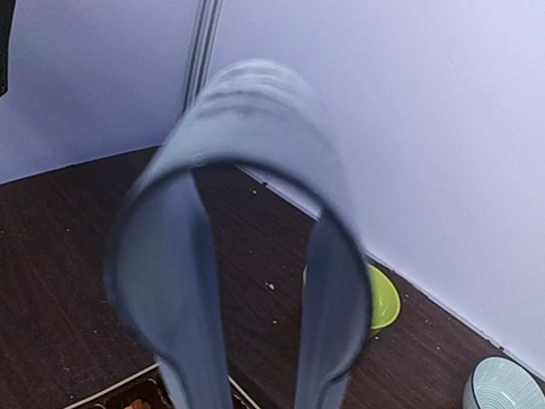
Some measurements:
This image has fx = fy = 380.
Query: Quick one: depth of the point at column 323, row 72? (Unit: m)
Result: 0.561
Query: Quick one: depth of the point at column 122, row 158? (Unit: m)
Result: 0.601
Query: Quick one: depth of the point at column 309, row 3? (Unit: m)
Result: 0.543
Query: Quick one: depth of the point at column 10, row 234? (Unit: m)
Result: 0.384
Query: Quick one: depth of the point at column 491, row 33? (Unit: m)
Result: 0.396
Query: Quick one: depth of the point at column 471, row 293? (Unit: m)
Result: 0.488
